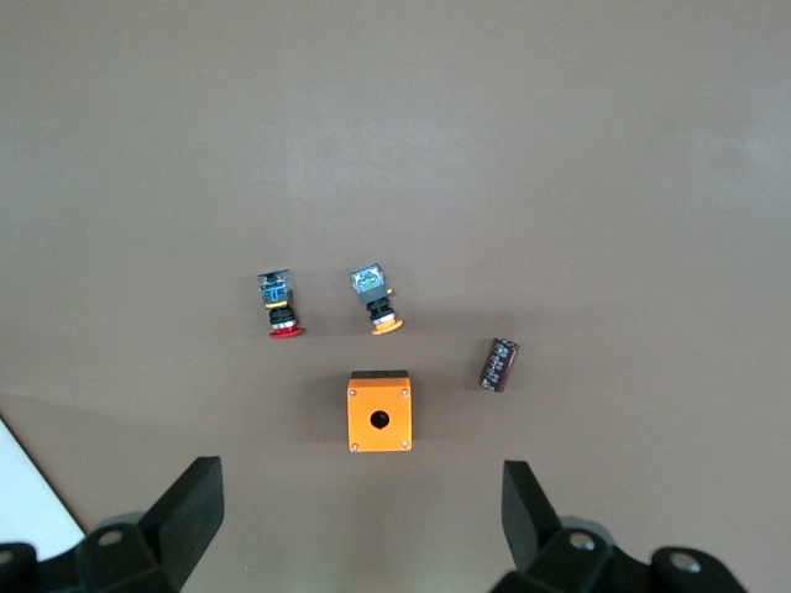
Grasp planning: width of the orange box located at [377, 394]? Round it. 7 centimeters
